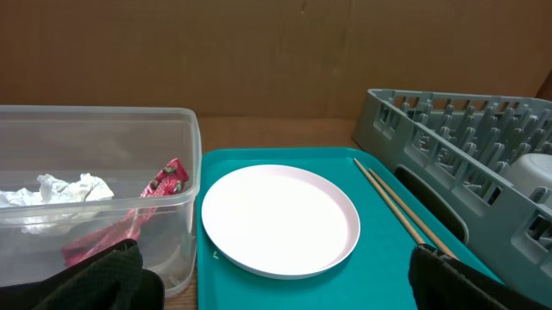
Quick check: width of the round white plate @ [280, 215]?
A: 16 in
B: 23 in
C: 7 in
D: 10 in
C: 7 in

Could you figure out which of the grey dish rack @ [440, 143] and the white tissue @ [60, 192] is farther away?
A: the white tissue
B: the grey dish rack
B: the grey dish rack

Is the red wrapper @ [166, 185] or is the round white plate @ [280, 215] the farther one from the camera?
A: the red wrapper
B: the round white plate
B: the round white plate

